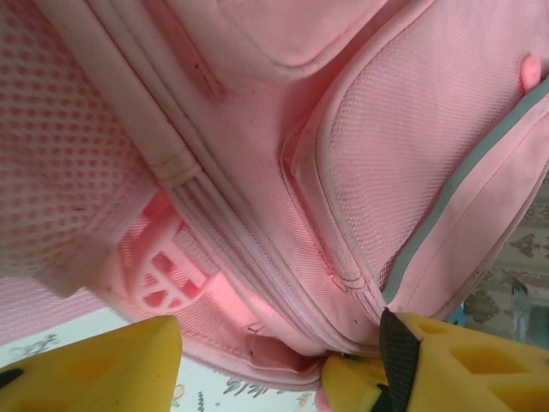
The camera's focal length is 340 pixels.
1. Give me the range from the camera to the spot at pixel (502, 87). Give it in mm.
Looks like 207 mm.
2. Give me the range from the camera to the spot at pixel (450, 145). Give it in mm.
Looks like 187 mm.
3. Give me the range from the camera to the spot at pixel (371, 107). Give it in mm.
Looks like 138 mm.
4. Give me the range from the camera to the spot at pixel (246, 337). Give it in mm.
Looks like 157 mm.
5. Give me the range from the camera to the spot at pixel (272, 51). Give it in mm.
Looks like 99 mm.
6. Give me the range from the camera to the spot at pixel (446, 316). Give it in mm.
Looks like 188 mm.
